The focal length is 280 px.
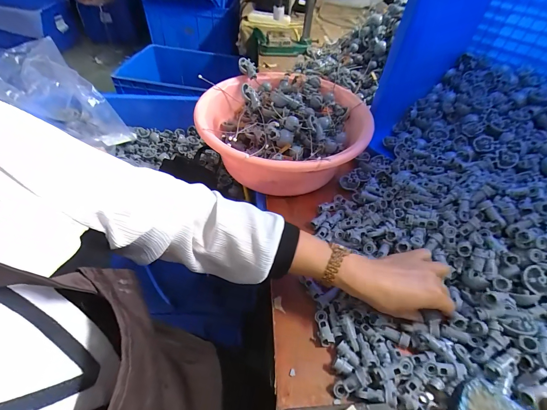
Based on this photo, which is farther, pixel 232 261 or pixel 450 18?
pixel 450 18

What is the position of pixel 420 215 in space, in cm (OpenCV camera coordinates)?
(23.0, 1.7, 43.4)

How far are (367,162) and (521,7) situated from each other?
58.2cm

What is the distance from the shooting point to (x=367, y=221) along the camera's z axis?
0.453m

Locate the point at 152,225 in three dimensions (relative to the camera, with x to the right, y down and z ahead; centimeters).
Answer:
(-12.1, 2.0, 27.6)

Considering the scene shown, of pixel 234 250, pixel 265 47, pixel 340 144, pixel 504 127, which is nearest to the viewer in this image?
pixel 234 250

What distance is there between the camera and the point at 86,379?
0.181 m

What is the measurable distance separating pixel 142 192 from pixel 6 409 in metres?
0.179

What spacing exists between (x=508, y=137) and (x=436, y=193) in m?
0.274

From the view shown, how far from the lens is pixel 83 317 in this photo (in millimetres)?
193

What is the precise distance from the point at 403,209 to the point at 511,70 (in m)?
0.594

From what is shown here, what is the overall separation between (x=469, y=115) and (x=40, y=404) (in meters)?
0.852

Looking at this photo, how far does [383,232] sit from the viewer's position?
0.439 meters

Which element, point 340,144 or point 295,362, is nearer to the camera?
point 295,362

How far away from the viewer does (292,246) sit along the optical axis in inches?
14.10

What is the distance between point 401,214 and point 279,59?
37.13 inches

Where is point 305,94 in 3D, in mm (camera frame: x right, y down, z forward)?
(70, -245, 610)

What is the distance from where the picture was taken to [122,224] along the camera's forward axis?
0.257 m

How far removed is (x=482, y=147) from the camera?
571 millimetres

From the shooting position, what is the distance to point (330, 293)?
15.18 inches

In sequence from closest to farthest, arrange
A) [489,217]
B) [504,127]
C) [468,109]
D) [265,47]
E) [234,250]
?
1. [234,250]
2. [489,217]
3. [504,127]
4. [468,109]
5. [265,47]

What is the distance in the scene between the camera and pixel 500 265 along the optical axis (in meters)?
0.399

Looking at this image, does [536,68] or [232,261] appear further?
[536,68]
